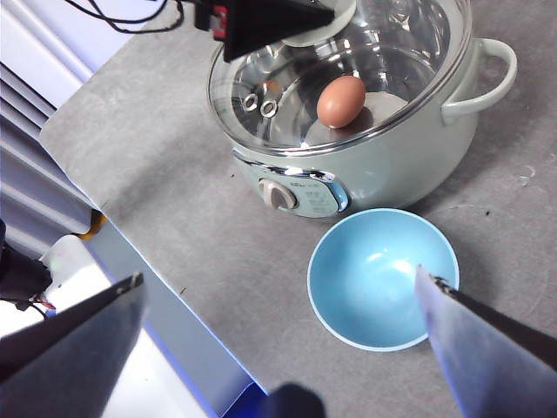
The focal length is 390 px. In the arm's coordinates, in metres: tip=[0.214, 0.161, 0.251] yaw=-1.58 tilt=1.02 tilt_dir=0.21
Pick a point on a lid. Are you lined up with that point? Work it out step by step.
Lid: at (403, 45)
Where the gripper would land if it went straight down: (379, 402)
Error right in the picture ≈ 0.076 m
Error up in the picture ≈ 0.308 m
Picture right, in the arm's axes = (cos(yaw), sin(yaw)) = (cos(-1.58), sin(-1.58)) = (-0.009, -1.000)
Picture up, in the arm's axes = (-sin(yaw), cos(yaw)) = (1.000, -0.009)
Move = error right * picture right + error up * picture up = 0.076 * (-0.009, -1.000) + 0.308 * (1.000, -0.009) = (0.307, -0.079) m
New position = tip + move = (0.214, 0.161) + (0.307, -0.079) = (0.521, 0.082) m
Distance to move = sqrt(0.307^2 + (-0.079)^2) = 0.317 m
Lined up (within 0.02 m)? 0.317 >= 0.02, so no
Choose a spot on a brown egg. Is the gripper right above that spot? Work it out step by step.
Brown egg: at (343, 96)
Where the gripper would land if it went straight down: (379, 402)
Error right in the picture ≈ 0.012 m (measured parallel to the ground, though from here the point appears left of the landing spot)
Error up in the picture ≈ 0.257 m
Picture right, in the arm's axes = (cos(yaw), sin(yaw)) = (cos(-1.58), sin(-1.58)) = (-0.009, -1.000)
Picture up, in the arm's axes = (-sin(yaw), cos(yaw)) = (1.000, -0.009)
Move = error right * picture right + error up * picture up = 0.012 * (-0.009, -1.000) + 0.257 * (1.000, -0.009) = (0.257, -0.014) m
New position = tip + move = (0.214, 0.161) + (0.257, -0.014) = (0.471, 0.147) m
Distance to move = sqrt(0.257^2 + (-0.014)^2) = 0.257 m
Lined up (within 0.02 m)? 0.257 >= 0.02, so no
